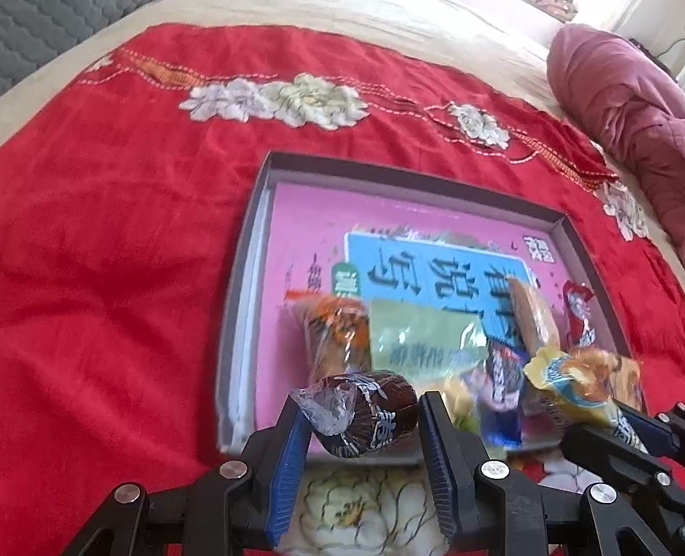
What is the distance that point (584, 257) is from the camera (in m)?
0.30

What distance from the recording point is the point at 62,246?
201mm

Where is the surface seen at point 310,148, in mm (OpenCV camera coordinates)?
(-32, -123, 332)

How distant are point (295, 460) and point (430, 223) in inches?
9.90

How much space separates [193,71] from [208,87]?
0.06 meters

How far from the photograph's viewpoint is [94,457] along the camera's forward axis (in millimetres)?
132

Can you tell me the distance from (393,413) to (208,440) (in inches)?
4.46

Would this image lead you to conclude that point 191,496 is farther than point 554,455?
No

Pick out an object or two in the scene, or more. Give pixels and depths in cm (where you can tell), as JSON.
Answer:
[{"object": "pale green packet", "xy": [423, 342], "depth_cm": 18.0}, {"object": "red floral bedspread", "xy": [81, 257], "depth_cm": 20.4}, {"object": "orange-wrapped cake", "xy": [338, 331], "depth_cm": 17.7}, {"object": "shallow grey box", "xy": [235, 316], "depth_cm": 19.4}, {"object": "clear wrapper", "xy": [361, 414]}]

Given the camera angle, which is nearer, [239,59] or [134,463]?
[134,463]

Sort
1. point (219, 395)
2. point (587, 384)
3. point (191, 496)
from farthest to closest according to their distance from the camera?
point (219, 395) > point (587, 384) > point (191, 496)

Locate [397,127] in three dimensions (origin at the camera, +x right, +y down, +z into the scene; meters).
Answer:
(0.058, -0.169, 0.379)

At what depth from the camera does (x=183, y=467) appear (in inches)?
5.61

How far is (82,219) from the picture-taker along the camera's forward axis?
0.21 m

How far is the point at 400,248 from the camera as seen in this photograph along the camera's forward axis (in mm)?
277

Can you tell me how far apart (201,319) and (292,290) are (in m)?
0.06

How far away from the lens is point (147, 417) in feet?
0.53

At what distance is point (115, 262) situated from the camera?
0.694 ft
